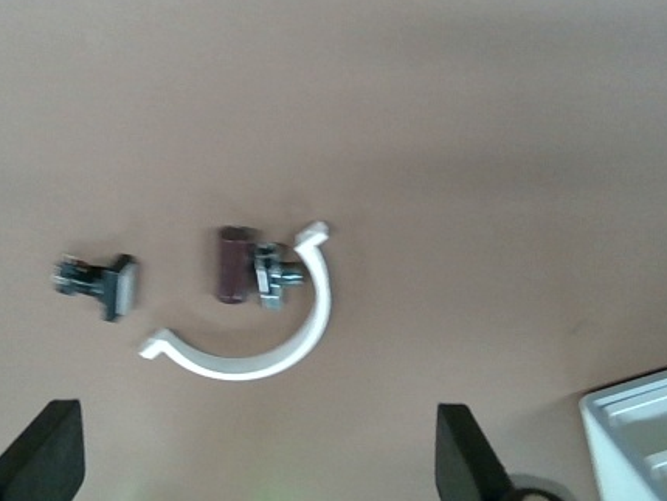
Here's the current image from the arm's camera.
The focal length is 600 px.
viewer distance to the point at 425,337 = 22.7 inches
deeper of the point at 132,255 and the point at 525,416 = the point at 525,416
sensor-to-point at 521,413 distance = 24.7 inches
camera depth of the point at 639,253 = 22.0 inches
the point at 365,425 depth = 24.3 inches
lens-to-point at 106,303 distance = 19.5 inches
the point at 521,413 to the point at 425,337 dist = 5.6 inches
